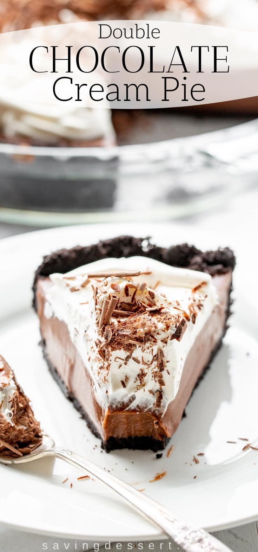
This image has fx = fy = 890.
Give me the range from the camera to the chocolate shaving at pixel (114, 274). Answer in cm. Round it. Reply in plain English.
From the viewpoint of this photo, the chocolate shaving at pixel (114, 274) is 38 centimeters away.
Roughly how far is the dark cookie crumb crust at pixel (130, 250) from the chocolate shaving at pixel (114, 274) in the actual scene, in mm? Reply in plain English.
Measured in 3D, the distance from the dark cookie crumb crust at pixel (130, 250) to the chocolate shaving at pixel (114, 274) is 68 millimeters.
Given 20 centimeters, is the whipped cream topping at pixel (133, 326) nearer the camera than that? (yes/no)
No
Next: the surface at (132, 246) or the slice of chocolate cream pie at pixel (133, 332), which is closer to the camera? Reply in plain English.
Of the slice of chocolate cream pie at pixel (133, 332) and the surface at (132, 246), the one nearer the lens is the slice of chocolate cream pie at pixel (133, 332).
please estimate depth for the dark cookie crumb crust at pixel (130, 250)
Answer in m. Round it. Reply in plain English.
The distance from the camera to the dark cookie crumb crust at pixel (130, 250) is 0.44 meters.
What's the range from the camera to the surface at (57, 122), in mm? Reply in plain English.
The surface at (57, 122) lies at roughly 577 millimeters from the camera.
